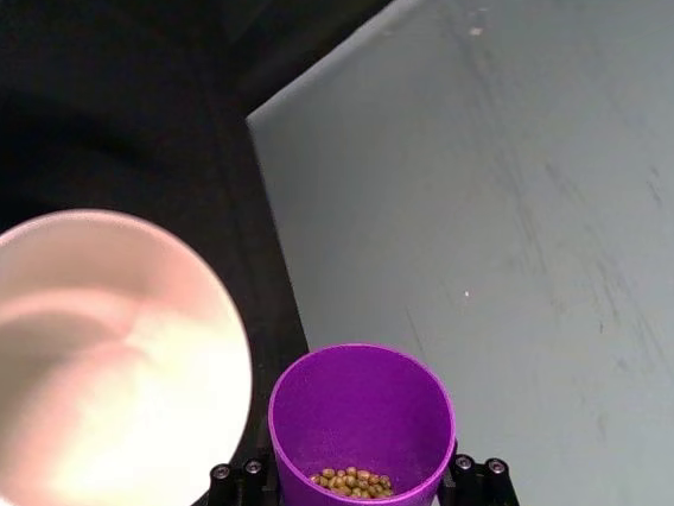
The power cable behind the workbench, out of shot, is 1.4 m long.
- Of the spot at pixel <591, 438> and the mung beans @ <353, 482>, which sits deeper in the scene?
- the spot at pixel <591, 438>
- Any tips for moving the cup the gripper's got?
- Keep it upright and move it smoothly so the contents don't spill.
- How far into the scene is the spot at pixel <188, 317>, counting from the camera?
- around 25.2 cm
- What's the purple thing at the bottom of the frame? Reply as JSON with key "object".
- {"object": "cup"}
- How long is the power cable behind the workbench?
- It's 1.4 m long.
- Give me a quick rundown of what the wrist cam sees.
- A gripper is holding a purple cup with small greenish-brown beans or seeds in the bottom. A brightly lit pale pinkish-white round container is at the left. Behind them are a scuffed grey surface and a dark black area.
